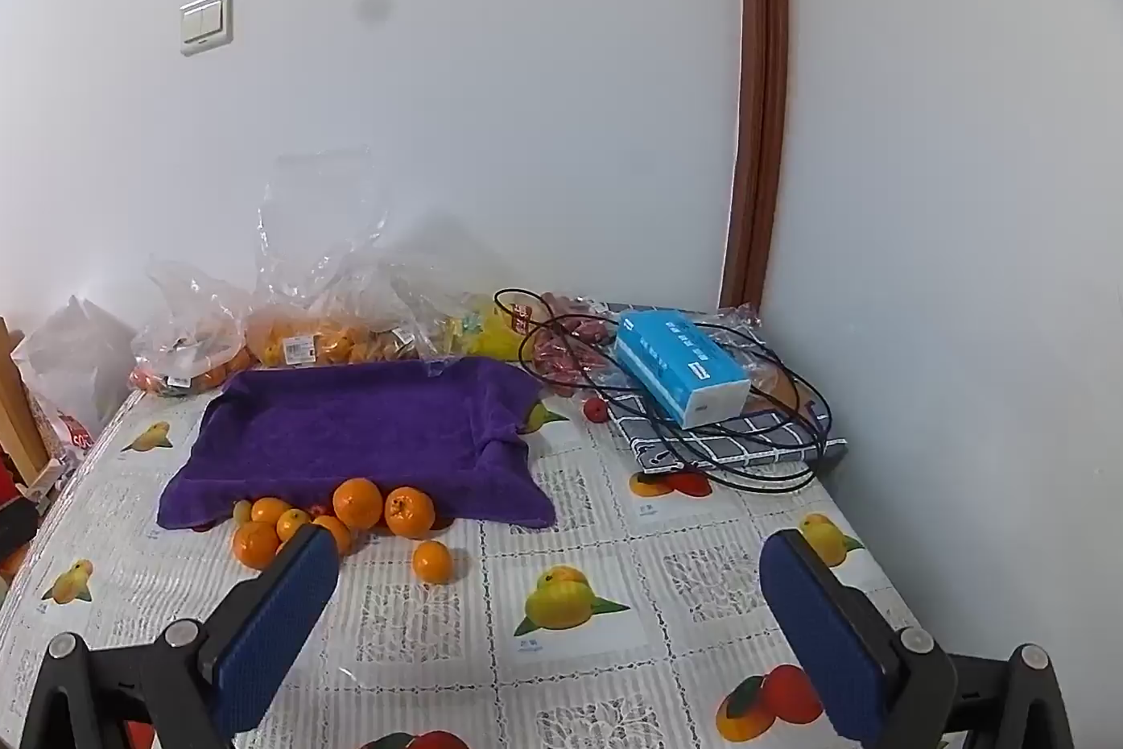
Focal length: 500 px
Measured in real life, the narrower of the small orange near (x=359, y=503) and the blue tissue pack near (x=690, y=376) is the small orange.
compared to the blue tissue pack, the small orange near (x=359, y=503) is more to the left in this shot.
To place the fuzzy purple towel near (x=430, y=427) at the blue tissue pack, the robot would have to move it horizontally to the right in the image.
